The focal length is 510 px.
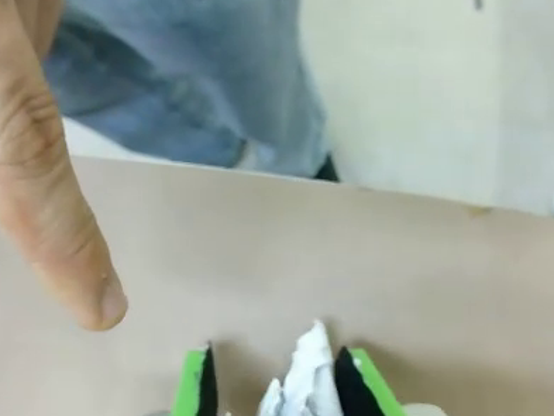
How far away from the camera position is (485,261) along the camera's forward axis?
5.95 inches

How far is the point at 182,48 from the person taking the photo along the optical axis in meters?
0.377

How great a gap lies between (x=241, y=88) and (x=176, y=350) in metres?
0.351

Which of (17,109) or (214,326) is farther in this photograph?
(214,326)

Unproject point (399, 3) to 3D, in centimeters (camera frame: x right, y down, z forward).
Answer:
(28.6, -47.0, 110.9)

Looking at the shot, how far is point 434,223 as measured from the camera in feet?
0.512

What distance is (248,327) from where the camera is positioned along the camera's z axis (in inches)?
6.38

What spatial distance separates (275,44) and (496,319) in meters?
0.348

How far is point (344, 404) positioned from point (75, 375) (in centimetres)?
9.9

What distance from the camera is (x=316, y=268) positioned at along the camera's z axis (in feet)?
0.528

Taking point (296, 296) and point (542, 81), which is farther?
point (542, 81)

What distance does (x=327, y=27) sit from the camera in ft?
3.719

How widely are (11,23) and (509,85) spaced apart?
112.8 cm

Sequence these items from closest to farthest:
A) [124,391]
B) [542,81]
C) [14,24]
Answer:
[14,24] < [124,391] < [542,81]

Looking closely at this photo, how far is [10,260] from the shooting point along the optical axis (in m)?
0.184

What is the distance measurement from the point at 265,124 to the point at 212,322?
445 mm

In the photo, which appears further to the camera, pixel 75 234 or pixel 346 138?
pixel 346 138

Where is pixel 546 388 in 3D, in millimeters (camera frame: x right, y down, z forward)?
(86, 54, 141)

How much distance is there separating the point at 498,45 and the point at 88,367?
1.125 meters

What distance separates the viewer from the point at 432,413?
11.3 centimetres

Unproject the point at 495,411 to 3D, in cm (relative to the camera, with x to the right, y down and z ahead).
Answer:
(6.9, 6.1, 14.3)

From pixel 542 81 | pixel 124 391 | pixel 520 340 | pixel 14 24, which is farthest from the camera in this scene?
pixel 542 81

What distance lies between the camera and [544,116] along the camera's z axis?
100.6cm
